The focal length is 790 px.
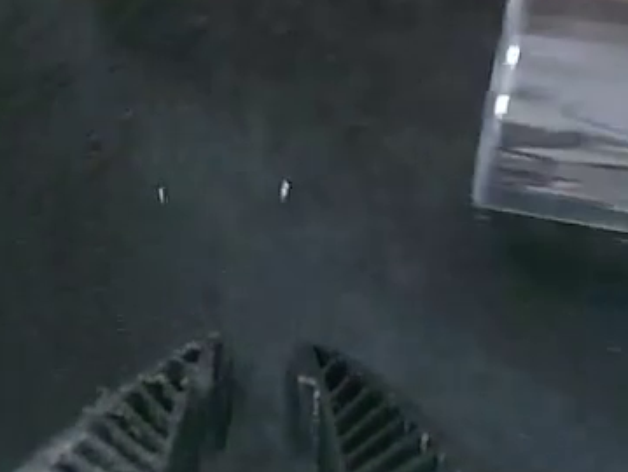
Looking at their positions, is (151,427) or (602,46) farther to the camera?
(602,46)

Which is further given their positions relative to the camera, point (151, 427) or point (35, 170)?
point (35, 170)

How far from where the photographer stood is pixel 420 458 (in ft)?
0.34

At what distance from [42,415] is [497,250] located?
0.12 meters

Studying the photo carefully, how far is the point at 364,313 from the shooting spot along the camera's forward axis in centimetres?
17.2

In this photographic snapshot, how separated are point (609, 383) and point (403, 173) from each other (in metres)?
0.06

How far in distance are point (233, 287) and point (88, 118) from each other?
5.1 centimetres

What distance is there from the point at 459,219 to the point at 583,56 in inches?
1.53

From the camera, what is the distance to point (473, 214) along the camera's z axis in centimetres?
16.4

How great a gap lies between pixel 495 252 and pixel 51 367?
4.31 inches

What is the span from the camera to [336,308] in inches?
6.84

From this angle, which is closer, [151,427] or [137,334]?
[151,427]

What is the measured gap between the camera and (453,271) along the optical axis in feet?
0.55

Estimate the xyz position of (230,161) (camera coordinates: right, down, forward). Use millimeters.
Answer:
(-19, -16, 176)

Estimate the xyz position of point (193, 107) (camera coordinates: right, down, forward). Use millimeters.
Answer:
(-27, -28, 176)

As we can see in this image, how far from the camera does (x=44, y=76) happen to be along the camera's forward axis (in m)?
0.18

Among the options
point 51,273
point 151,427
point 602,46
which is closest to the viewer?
point 151,427

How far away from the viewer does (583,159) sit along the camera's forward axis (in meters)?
0.15

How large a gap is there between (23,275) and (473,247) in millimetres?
107

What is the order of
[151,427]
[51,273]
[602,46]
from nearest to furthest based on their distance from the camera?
[151,427]
[602,46]
[51,273]

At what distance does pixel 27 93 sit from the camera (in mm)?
184

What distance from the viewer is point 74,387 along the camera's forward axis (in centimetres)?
19.2

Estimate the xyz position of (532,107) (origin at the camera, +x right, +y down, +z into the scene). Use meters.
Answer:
(0.042, -0.025, 0.156)
